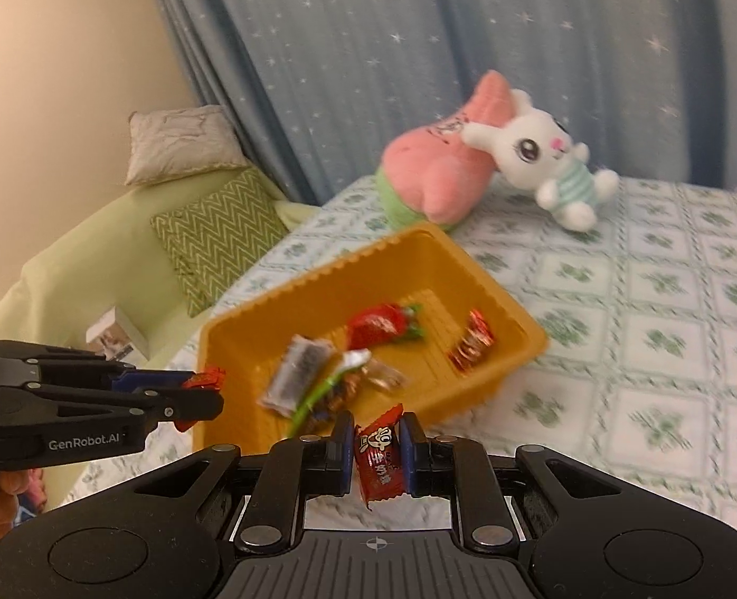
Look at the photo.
1. camera to point (394, 7) distance pls
The range from the camera to point (394, 7) is 69.0 cm.
2. The orange plastic tray at (229, 326) — depth?
The orange plastic tray at (229, 326) is at a depth of 40.0 cm.
3. Identify the one closer to the camera: point (187, 380) or point (549, 564).
Comparing point (187, 380) and point (549, 564), the smaller distance from the camera belongs to point (549, 564).
4. Could you check which is nearer to the camera, point (293, 425) or point (85, 330)?
From the camera's viewpoint, the closer of point (293, 425) and point (85, 330) is point (293, 425).
5. Point (241, 66) — depth?
The image puts point (241, 66) at a depth of 117.4 cm.
6. Point (293, 425) and the orange plastic tray at (229, 326): distance?
The estimated distance from the orange plastic tray at (229, 326) to point (293, 425) is 14.9 cm.
7. Compute the depth of point (238, 253) in camera coordinates.
From the look of it, point (238, 253) is 122.6 cm from the camera.
